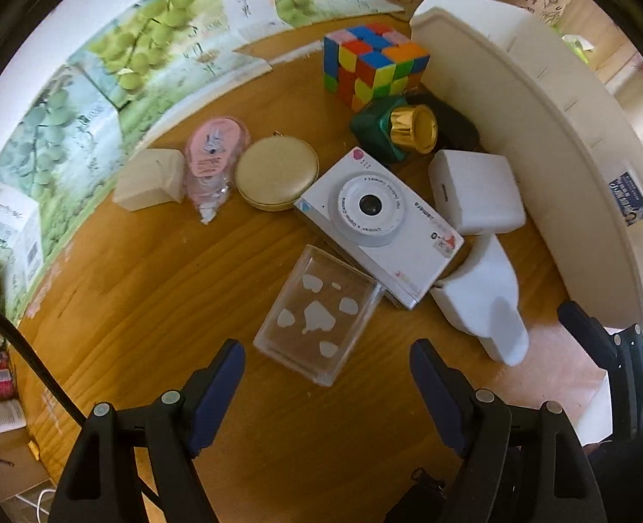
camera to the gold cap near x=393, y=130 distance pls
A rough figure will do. 14 centimeters
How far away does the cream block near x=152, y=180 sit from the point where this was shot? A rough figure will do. 15 centimeters
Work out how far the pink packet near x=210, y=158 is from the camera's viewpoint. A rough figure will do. 16 centimeters
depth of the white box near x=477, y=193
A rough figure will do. 14 centimeters
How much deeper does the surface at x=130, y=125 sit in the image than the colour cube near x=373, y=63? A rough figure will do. 6 centimeters
